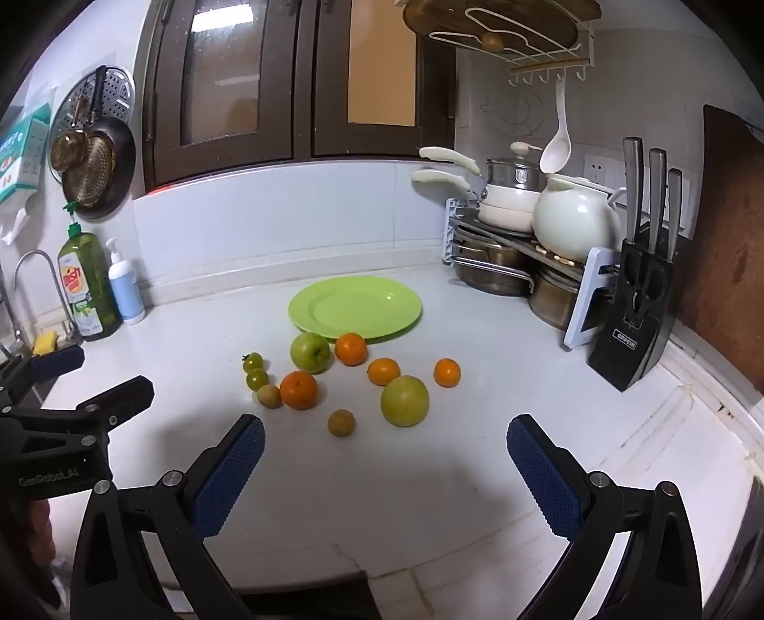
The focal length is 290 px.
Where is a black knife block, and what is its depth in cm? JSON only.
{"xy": [640, 319], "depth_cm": 28.1}
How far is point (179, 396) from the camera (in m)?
0.304
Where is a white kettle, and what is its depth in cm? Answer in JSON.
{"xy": [577, 218], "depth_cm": 33.8}
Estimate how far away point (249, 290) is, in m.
0.575
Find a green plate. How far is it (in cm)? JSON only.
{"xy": [372, 306], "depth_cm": 50.4}
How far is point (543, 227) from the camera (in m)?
0.398
